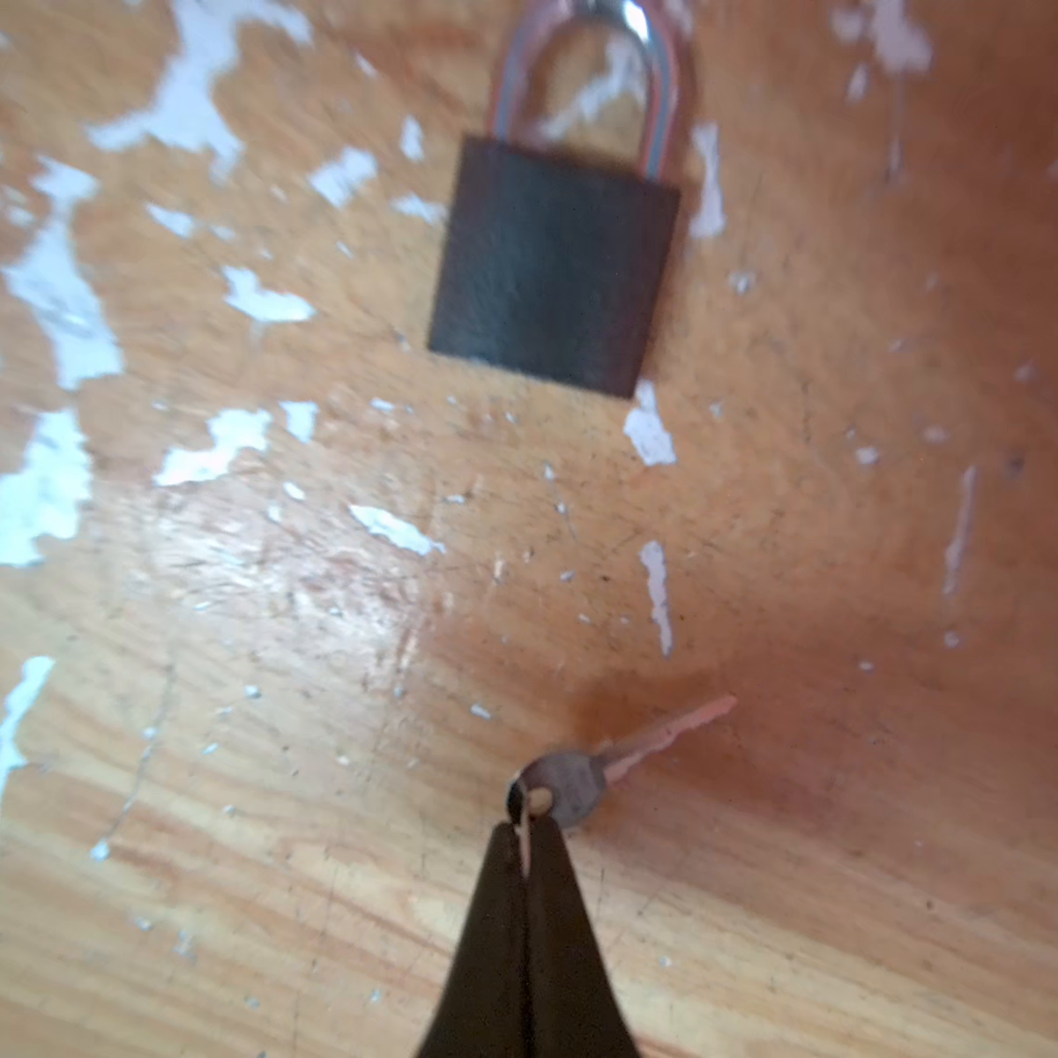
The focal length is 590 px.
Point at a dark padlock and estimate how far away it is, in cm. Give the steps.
Location: (560, 229)
Opposite edges: (460, 164), (678, 206)
Size in pixels = sqrt((678 - 460)**2 + (206 - 164)**2) = 222 px
Actual size ~ 3.1 cm
Depth = focal length * actual size / size in pixels = 590 * 3.1 / 222 = 8.2 cm
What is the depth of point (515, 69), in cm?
9.0
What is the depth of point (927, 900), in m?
0.113
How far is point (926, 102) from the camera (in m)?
0.089
